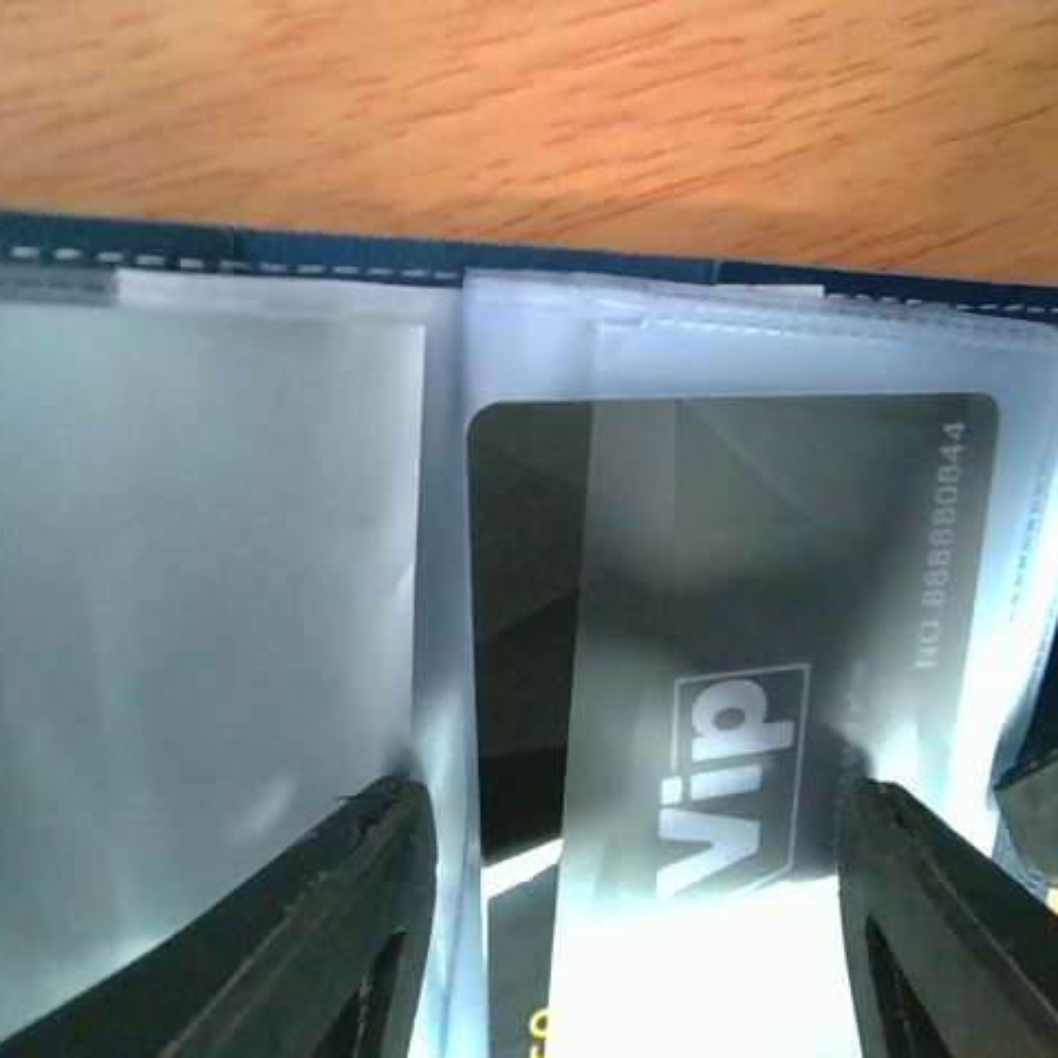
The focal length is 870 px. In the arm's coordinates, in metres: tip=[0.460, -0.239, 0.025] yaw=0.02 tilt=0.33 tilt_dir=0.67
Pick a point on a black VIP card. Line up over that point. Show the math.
Black VIP card: pixel (743, 571)
Going straight down, the gripper lands at: (638, 828)
Offset right in the image ≈ 0.010 m
Offset up in the image ≈ 0.030 m
Image right, in the arm's axes = (cos(yaw), sin(yaw)) = (cos(0.02), sin(0.02)) = (1.000, 0.020)
Image up, in the arm's axes = (-sin(yaw), cos(yaw)) = (-0.020, 1.000)
Move = offset right · image right + offset up · image up = 0.010 · (1.000, 0.020) + 0.030 · (-0.020, 1.000) = (0.009, 0.030) m
New position = tip + move = (0.460, -0.239) + (0.009, 0.030) = (0.469, -0.209) m
Distance to move = √(0.009² + 0.030²) = 0.031 m
Lined up already (within 0.02 m)? 0.031 ≥ 0.02, so no
